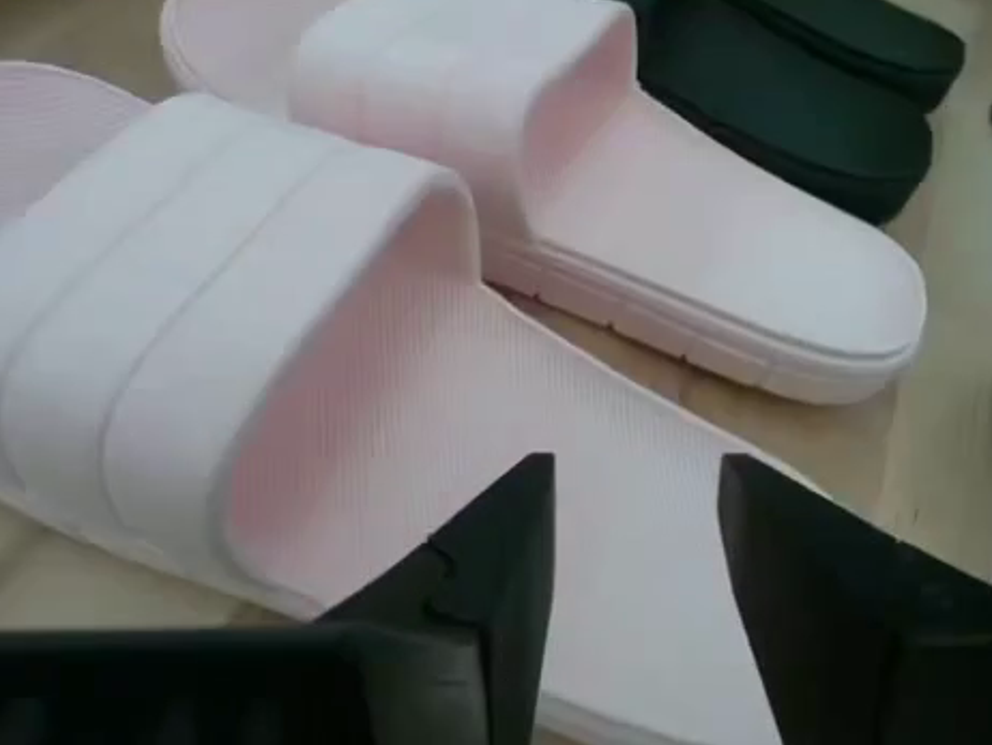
For the jaws to reach the pink slide at pixel (x=215, y=363), they need to travel 7.3 centimetres left, 1.5 centimetres up and 1.6 centimetres forward.
The black slide at pixel (x=806, y=119) lies to the gripper's right.
The forward distance from the fingertips along the approach axis to the black slide at pixel (x=806, y=119) is 19.7 centimetres.
